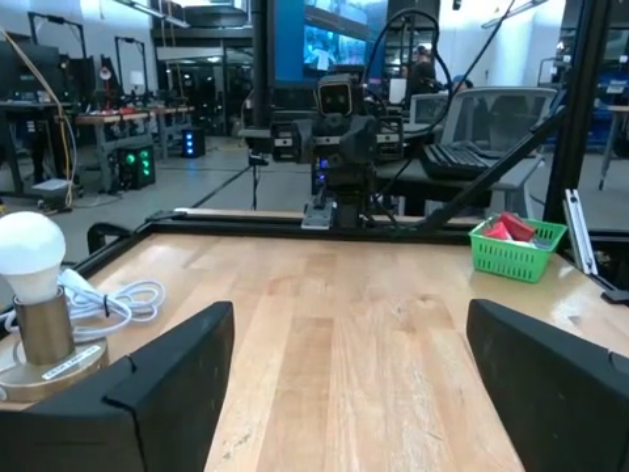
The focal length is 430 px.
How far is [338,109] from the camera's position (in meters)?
0.584

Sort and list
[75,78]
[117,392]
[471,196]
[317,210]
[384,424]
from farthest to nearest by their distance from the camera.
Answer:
1. [75,78]
2. [317,210]
3. [471,196]
4. [384,424]
5. [117,392]

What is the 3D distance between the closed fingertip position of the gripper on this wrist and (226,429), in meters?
0.270

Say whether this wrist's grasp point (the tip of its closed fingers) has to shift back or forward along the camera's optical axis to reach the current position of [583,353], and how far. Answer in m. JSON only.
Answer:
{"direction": "back", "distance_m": 0.036}

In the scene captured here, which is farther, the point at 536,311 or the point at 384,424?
the point at 536,311

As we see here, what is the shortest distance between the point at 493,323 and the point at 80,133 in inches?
211.00

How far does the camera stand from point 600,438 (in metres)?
0.064

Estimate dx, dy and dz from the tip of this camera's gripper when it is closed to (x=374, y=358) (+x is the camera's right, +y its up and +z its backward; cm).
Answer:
(5.1, -10.3, -31.5)

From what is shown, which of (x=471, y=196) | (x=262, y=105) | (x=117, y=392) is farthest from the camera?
(x=262, y=105)

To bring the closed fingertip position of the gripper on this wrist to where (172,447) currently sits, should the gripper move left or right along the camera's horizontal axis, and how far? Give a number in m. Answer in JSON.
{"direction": "left", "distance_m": 0.033}

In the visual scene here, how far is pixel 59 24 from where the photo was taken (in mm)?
4499

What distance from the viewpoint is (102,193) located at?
4.697m

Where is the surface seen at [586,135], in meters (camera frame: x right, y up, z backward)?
(0.438, 0.162, -0.685)

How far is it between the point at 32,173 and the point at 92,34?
5.564 ft

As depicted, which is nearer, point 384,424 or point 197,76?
point 384,424

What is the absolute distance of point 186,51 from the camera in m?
5.241

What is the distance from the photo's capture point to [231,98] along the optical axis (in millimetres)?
5478

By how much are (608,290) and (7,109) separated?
15.298ft

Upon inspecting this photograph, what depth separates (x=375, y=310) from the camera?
20.53 inches

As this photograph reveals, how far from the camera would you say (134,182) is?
482.2cm

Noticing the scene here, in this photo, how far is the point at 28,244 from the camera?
1.131ft

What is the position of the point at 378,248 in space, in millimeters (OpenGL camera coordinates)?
(108, -21, -729)

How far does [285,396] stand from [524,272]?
414 mm

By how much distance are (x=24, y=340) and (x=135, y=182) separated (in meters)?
4.855

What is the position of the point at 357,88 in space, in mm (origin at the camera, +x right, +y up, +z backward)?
(57, 199, -576)

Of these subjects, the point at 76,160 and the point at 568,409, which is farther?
the point at 76,160

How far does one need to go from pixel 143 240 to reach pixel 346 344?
47.2cm
